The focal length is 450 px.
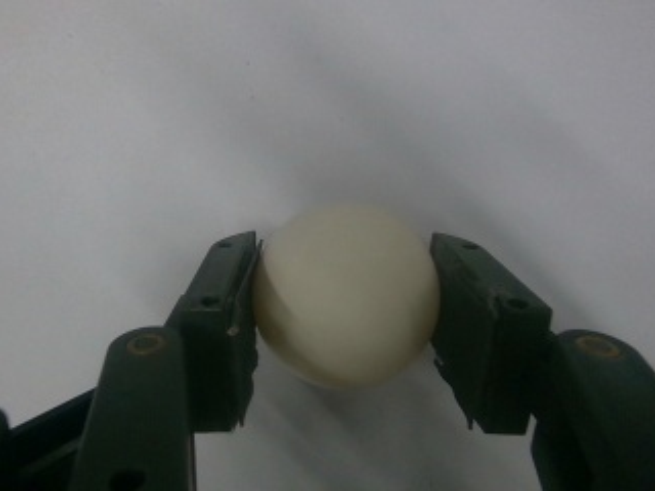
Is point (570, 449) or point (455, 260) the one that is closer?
point (570, 449)

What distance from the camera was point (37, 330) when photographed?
0.367 feet

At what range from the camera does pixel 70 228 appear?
117 mm

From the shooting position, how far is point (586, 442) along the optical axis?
6.0 cm

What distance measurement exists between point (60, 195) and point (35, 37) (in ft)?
0.160

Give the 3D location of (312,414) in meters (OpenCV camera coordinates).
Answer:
(-0.004, 0.044, 0.115)

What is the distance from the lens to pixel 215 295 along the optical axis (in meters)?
0.078

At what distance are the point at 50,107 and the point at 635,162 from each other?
0.554 feet

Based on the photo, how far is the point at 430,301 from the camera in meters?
0.093

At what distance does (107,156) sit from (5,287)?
44 mm

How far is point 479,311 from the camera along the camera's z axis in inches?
3.16

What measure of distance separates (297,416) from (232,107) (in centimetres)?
8.7

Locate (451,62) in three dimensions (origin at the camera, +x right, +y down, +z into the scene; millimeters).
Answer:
(36, -54, 134)

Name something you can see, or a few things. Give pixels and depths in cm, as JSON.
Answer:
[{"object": "white sheet", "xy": [70, 123], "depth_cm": 12.1}, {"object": "cream-white ball", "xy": [346, 295], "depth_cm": 8.5}]

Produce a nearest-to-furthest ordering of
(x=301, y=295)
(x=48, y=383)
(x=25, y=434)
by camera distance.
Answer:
(x=25, y=434) → (x=301, y=295) → (x=48, y=383)

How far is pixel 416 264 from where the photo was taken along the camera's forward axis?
92mm

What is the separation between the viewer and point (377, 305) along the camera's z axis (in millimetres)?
86

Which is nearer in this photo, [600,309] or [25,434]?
[25,434]
